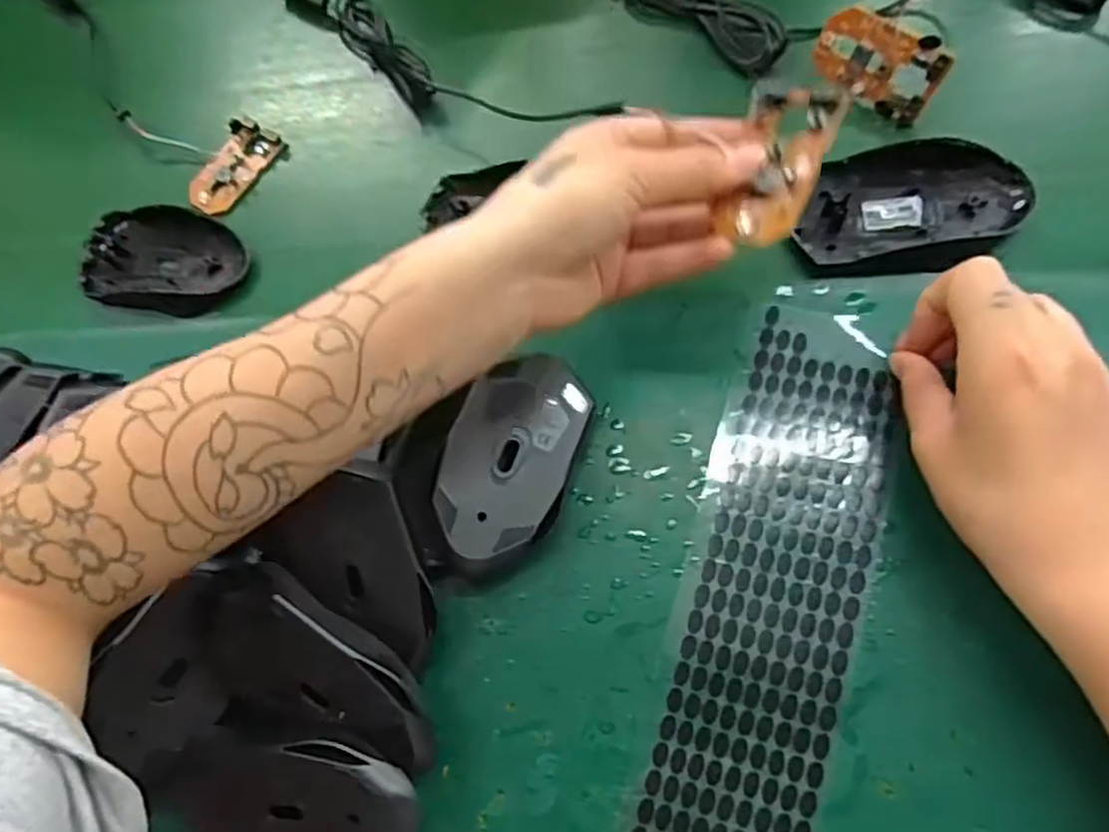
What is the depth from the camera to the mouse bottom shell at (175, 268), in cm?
46.0
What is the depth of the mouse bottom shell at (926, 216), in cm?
37.6
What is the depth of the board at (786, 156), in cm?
29.7
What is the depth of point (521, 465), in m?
0.34
